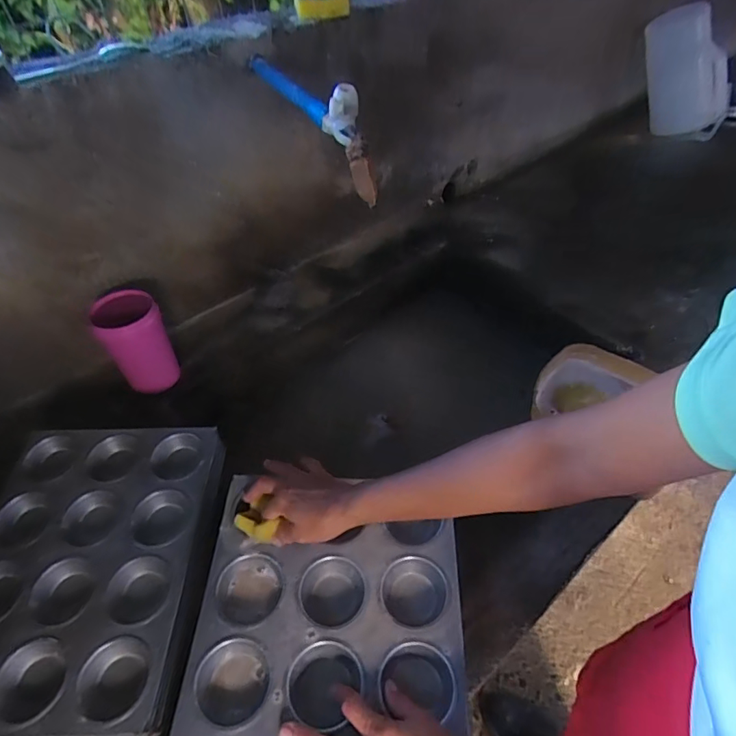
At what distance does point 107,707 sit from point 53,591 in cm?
13.7

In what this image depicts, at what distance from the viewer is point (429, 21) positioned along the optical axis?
832mm

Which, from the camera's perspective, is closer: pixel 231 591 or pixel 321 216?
pixel 231 591

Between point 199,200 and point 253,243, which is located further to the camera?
point 253,243

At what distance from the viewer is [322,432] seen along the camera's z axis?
0.786 meters

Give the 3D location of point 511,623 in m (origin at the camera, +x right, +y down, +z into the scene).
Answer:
(0.157, 0.278, 0.525)

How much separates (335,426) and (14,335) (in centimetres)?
48.0

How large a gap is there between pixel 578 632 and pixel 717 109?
1364mm

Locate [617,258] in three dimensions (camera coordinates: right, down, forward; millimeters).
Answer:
(507, -222, 966)

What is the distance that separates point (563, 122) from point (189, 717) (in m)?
1.397

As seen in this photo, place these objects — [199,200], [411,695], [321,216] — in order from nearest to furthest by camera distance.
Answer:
1. [411,695]
2. [199,200]
3. [321,216]

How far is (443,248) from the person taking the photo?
0.972 m

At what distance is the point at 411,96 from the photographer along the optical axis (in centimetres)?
93.0

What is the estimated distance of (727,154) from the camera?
1270 mm

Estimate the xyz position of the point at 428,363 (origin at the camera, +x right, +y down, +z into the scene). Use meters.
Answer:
(0.113, -0.008, 0.895)

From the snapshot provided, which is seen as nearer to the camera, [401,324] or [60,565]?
[60,565]

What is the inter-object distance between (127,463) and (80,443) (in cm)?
8.0

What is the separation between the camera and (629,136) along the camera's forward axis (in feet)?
4.185

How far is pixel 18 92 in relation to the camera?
1.761ft

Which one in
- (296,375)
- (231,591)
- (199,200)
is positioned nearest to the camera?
(231,591)

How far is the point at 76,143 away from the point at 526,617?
2.526 feet

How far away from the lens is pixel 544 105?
1.143 m

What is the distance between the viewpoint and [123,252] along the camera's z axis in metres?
0.720
